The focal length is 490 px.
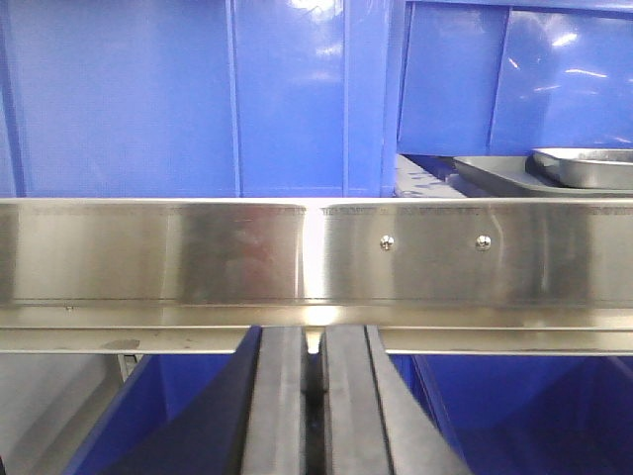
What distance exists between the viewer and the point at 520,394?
909 millimetres

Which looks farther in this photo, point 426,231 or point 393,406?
point 426,231

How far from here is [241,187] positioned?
0.325 metres

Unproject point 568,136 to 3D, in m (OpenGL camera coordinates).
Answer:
(0.306, 0.092, -0.565)

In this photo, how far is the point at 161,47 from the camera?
11.78 inches

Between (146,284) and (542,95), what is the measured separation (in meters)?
0.476

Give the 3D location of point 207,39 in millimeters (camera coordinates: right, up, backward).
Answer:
(-59, 108, -297)

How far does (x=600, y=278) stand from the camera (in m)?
0.305

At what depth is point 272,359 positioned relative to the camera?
0.322ft

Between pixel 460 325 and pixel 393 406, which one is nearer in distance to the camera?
pixel 393 406

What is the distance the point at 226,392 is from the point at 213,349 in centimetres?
21.1

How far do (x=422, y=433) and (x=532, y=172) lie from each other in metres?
0.491

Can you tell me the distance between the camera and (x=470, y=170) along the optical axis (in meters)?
0.466

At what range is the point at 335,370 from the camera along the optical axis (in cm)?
9.4

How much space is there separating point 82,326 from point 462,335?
237 mm

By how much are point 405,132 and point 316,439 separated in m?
0.514

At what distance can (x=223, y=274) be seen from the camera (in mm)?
300

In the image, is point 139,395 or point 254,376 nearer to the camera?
point 254,376

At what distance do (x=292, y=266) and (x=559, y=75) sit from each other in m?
0.425

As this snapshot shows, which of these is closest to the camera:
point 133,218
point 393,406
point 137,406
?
point 393,406

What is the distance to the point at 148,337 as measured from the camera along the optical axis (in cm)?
29.8

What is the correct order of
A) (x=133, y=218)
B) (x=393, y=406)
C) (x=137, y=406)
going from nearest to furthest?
1. (x=393, y=406)
2. (x=133, y=218)
3. (x=137, y=406)

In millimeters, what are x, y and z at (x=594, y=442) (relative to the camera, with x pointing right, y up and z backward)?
(527, -411, -881)
